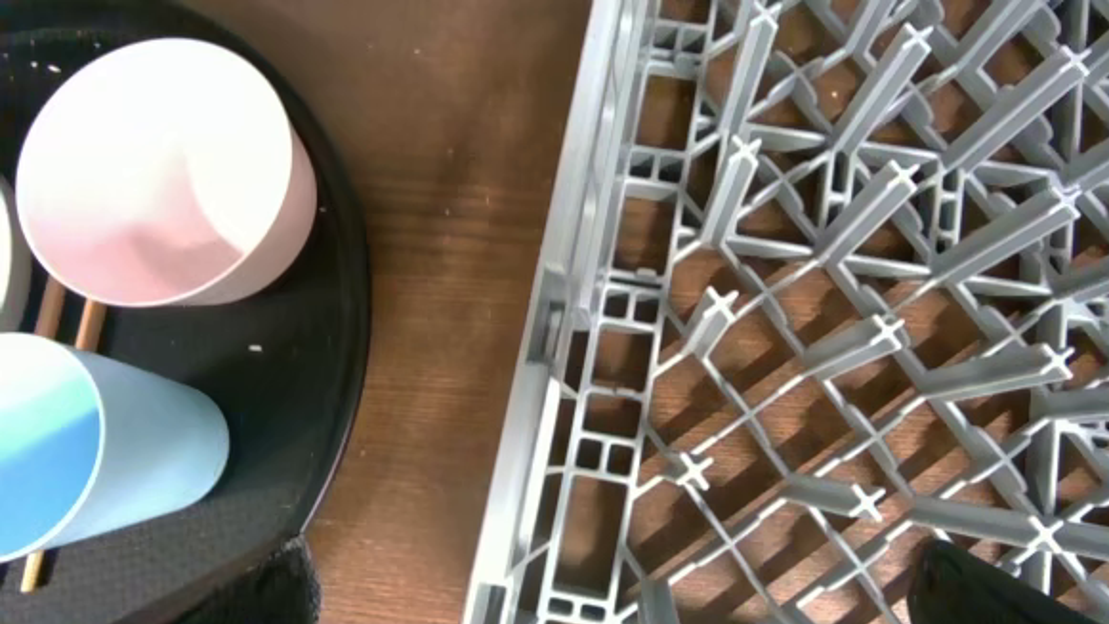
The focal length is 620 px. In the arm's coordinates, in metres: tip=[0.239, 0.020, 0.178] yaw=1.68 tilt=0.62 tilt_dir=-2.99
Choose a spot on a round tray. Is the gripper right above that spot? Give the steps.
Round tray: at (270, 352)
Going straight down, the gripper lands at: (618, 499)
Offset right in the image ≈ -0.168 m
Offset up in the image ≈ 0.067 m
Image right, in the arm's axes = (cos(yaw), sin(yaw)) = (cos(1.68), sin(1.68)) = (-0.109, 0.994)
Image up, in the arm's axes = (-sin(yaw), cos(yaw)) = (-0.994, -0.109)
Move = offset right × image right + offset up × image up = -0.168 × (-0.109, 0.994) + 0.067 × (-0.994, -0.109) = (-0.048, -0.174) m
Goal = tip + move = (0.239, 0.020) + (-0.048, -0.174) = (0.191, -0.154) m
Length of the move = √((-0.048)² + (-0.174)²) = 0.180 m
Lined up (within 0.02 m)? 0.180 ≥ 0.02, so no
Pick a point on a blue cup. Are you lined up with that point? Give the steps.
Blue cup: at (111, 432)
Going straight down, the gripper lands at: (618, 499)
Offset right in the image ≈ -0.172 m
Offset up in the image ≈ 0.024 m
Image right, in the arm's axes = (cos(yaw), sin(yaw)) = (cos(1.68), sin(1.68)) = (-0.109, 0.994)
Image up, in the arm's axes = (-sin(yaw), cos(yaw)) = (-0.994, -0.109)
Move = offset right × image right + offset up × image up = -0.172 × (-0.109, 0.994) + 0.024 × (-0.994, -0.109) = (-0.005, -0.174) m
Goal = tip + move = (0.239, 0.020) + (-0.005, -0.174) = (0.234, -0.154) m
Length of the move = √((-0.005)² + (-0.174)²) = 0.174 m
Lined up (within 0.02 m)? 0.174 ≥ 0.02, so no
